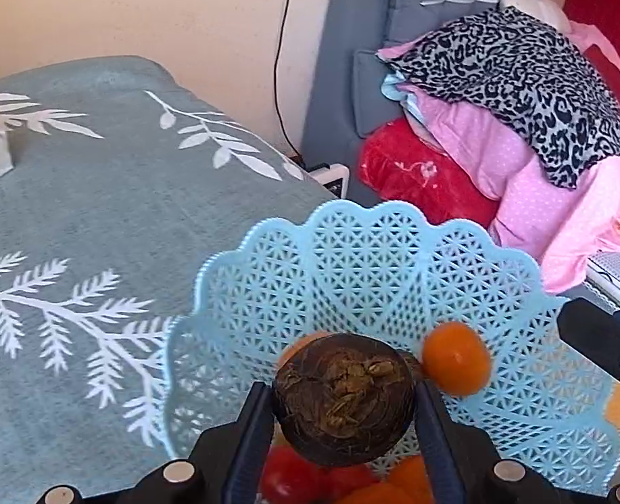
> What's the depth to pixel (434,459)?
about 89mm
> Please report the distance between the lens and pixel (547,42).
about 1199mm
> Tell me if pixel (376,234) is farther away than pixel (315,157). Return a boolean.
false
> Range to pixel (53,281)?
about 235mm
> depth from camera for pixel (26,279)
about 228mm
